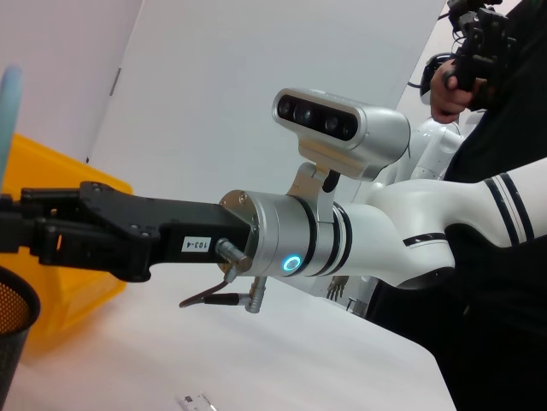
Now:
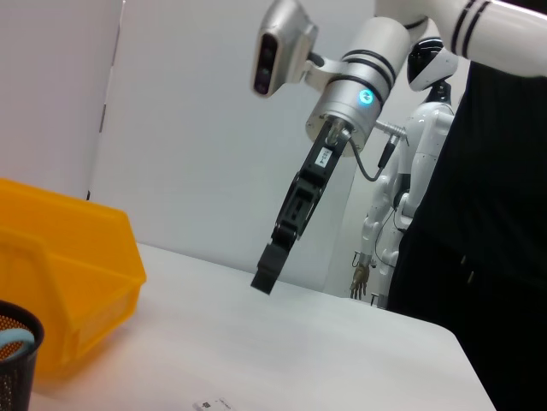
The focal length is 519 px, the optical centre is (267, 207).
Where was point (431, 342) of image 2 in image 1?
[411, 361]
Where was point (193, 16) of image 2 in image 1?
out of view
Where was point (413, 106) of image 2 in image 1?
[420, 120]
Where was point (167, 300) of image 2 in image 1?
[157, 279]
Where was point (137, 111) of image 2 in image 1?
[152, 81]
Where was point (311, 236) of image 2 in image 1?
hidden
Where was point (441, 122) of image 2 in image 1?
[447, 140]
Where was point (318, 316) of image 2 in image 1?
[304, 318]
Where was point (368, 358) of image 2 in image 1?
[350, 369]
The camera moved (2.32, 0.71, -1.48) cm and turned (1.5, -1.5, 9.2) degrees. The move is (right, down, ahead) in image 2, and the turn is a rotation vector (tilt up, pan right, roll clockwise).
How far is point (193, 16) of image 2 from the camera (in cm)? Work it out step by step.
Same point in image 1: out of view, so can't triangulate
Depth ≈ 78.0 cm
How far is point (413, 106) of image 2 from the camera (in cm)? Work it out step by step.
Same point in image 1: (420, 120)
Lens distortion: small
With the camera's turn undone = (420, 120) rotated by (-1.5, 1.5, -9.2) degrees = (419, 109)
Parallax in x = 419 − 413 = 6 px, too small to triangulate
Depth ≈ 234.2 cm
